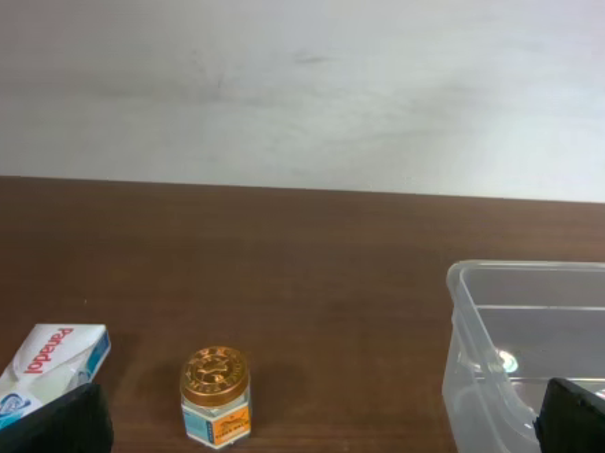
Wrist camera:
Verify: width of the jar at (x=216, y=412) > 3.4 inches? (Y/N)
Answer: N
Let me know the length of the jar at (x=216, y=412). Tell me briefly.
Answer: In the real world, the longest dimension of the jar at (x=216, y=412) is about 2.4 inches.
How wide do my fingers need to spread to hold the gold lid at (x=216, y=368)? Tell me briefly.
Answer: A grasp on the gold lid at (x=216, y=368) requires a jaw opening of about 1.5 inches.
